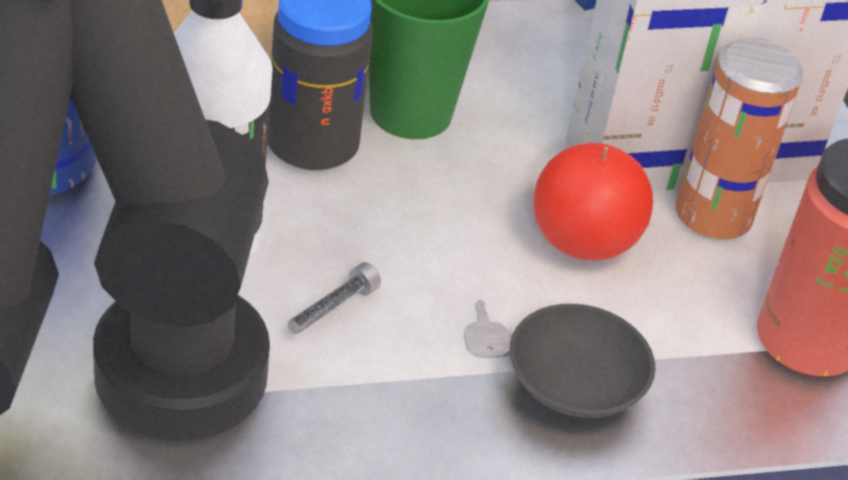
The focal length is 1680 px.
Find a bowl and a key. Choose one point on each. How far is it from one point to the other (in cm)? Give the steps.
Bowl: at (582, 360), depth ≈ 102.1 cm
Key: at (486, 336), depth ≈ 102.8 cm
Gap across the image ≈ 6.0 cm
Depth gap = 102.8 - 102.1 = 0.7 cm
Total distance = √(gap across the image² + depth gap²) = √(6.0² + 0.7²) = 6.0 cm
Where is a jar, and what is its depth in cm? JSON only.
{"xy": [319, 81], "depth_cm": 106.4}
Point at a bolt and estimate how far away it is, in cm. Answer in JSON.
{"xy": [357, 283], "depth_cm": 103.4}
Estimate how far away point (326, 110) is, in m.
1.08
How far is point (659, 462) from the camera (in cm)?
97.6
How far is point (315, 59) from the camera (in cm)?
105.2
